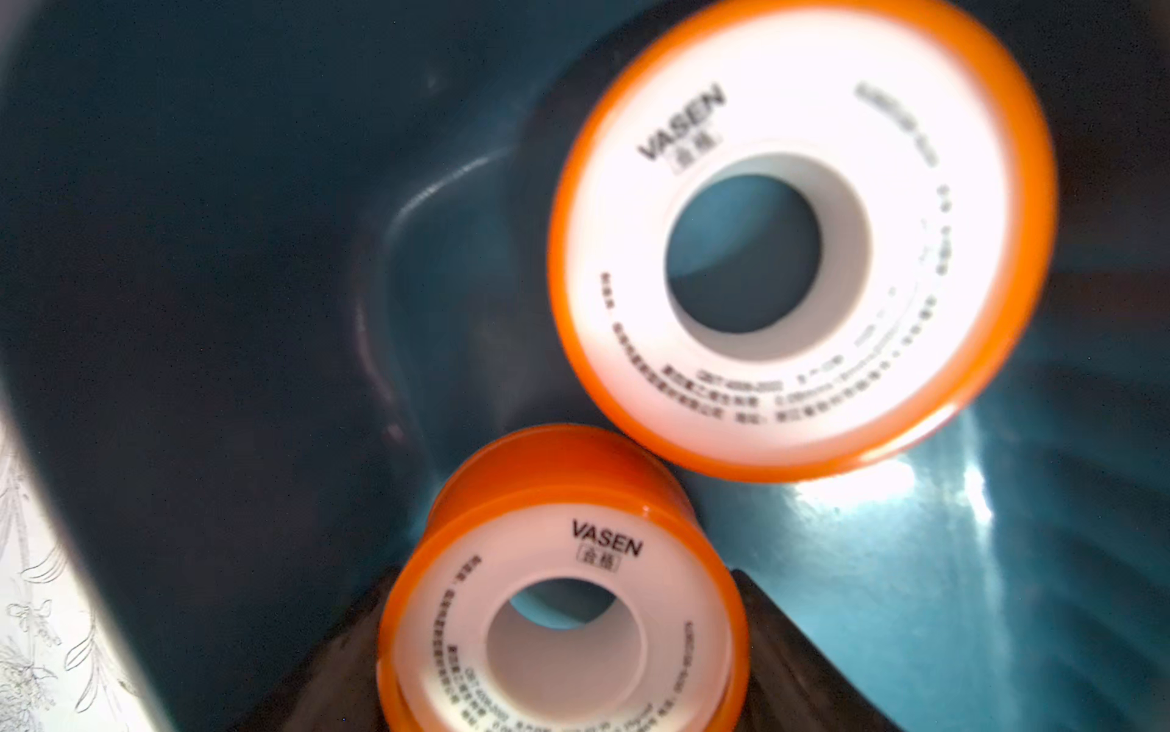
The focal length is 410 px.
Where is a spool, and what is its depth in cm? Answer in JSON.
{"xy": [481, 654], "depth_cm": 7.2}
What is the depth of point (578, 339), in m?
0.07
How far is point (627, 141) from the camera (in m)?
0.07
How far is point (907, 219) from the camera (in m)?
0.06
